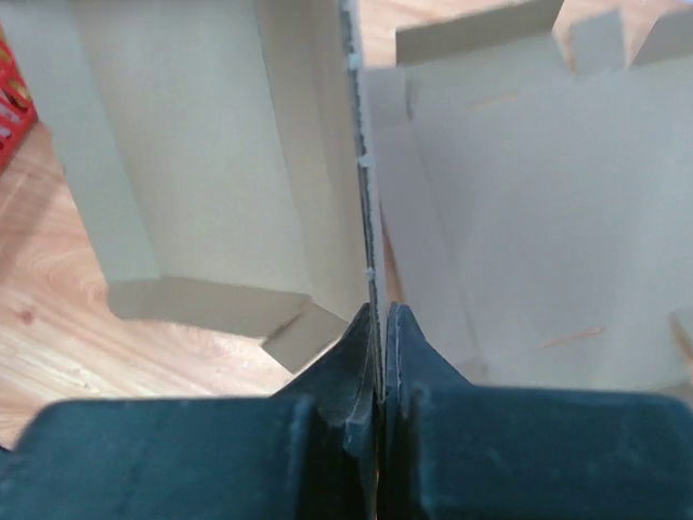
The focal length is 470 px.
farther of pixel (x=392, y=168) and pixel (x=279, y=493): pixel (x=392, y=168)
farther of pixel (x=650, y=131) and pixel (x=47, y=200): pixel (x=47, y=200)
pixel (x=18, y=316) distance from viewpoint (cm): 50.1
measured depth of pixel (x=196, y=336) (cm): 47.1
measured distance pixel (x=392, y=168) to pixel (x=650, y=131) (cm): 26.8
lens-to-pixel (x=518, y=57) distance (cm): 48.8
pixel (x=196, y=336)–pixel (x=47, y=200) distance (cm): 23.3
